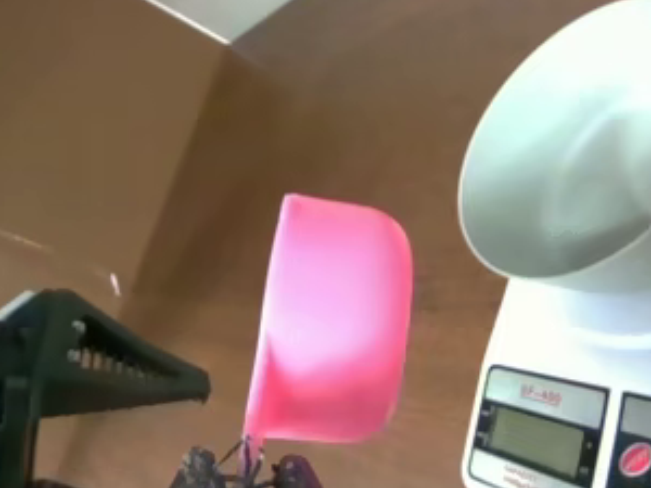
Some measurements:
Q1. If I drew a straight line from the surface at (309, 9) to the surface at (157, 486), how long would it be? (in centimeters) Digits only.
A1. 56.7

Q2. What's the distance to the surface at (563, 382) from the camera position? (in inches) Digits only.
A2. 12.5

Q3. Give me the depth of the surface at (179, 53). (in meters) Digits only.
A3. 1.065

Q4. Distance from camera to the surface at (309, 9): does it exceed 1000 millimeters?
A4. no

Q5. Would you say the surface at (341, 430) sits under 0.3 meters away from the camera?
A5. yes

